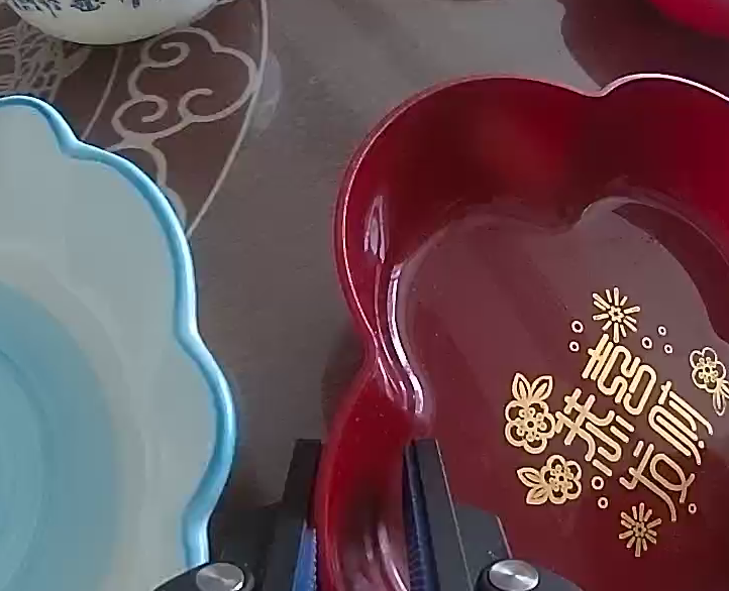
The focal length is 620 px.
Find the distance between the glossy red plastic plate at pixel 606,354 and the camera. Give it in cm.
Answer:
It's 15.4 centimeters away.
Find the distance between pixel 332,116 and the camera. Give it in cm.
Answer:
It's 19.5 centimeters away.
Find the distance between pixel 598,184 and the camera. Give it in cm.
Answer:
It's 17.0 centimeters away.
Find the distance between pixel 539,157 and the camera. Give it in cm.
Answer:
It's 16.3 centimeters away.
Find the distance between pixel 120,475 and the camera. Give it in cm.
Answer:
It's 13.3 centimeters away.
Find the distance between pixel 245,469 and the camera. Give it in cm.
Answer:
It's 14.7 centimeters away.
